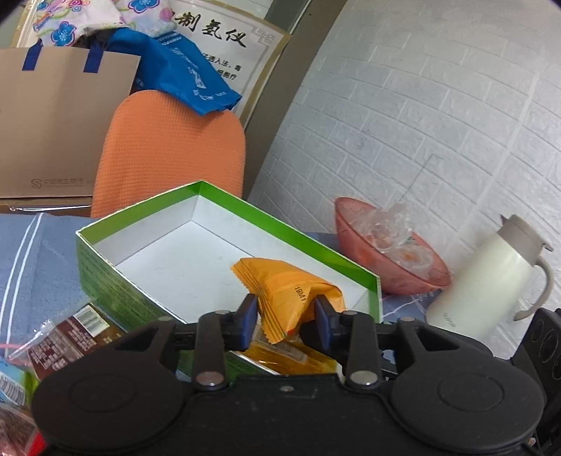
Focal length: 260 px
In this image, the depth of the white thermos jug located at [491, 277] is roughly 323 mm.
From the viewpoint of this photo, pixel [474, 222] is 448 mm away.
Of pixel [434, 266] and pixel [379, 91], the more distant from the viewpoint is pixel [379, 91].
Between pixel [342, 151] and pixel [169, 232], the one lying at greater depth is pixel [342, 151].
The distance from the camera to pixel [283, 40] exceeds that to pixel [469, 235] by 270 mm.
